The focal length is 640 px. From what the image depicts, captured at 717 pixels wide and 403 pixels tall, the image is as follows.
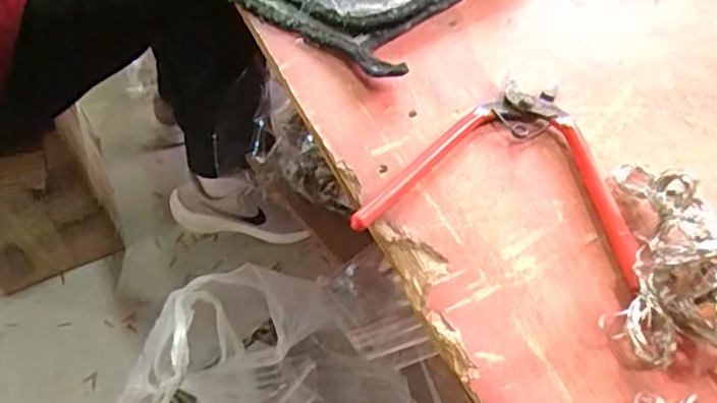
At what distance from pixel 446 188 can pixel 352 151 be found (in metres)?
0.056

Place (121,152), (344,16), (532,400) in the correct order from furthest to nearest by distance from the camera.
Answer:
1. (121,152)
2. (344,16)
3. (532,400)

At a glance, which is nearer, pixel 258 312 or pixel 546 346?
pixel 546 346

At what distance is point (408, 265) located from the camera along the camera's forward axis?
0.301 m

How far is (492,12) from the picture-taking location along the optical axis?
0.437 meters

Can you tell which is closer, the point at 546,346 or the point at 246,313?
the point at 546,346

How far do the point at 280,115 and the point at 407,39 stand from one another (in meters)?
0.355

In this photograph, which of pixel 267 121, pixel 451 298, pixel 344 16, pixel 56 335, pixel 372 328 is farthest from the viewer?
pixel 56 335

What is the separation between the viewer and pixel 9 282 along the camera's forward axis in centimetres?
99.9

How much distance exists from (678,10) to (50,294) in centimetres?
95.7

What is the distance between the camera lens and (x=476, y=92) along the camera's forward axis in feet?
1.251

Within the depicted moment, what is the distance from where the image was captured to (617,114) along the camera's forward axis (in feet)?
1.170

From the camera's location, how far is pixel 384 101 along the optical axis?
0.378m

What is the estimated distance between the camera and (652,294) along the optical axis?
266 millimetres

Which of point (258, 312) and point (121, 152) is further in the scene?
point (121, 152)

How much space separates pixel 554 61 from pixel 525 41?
0.094ft

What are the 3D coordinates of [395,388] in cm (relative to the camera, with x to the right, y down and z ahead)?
(4.3, 21.6, 74.2)

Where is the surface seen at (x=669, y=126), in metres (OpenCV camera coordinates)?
(0.168, -0.040, 0.346)

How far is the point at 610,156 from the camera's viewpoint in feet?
1.090

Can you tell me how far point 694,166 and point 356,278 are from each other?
0.373 m

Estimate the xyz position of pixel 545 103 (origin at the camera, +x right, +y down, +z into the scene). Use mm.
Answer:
(104, -54, 356)

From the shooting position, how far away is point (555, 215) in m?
0.310

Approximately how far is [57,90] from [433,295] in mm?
807
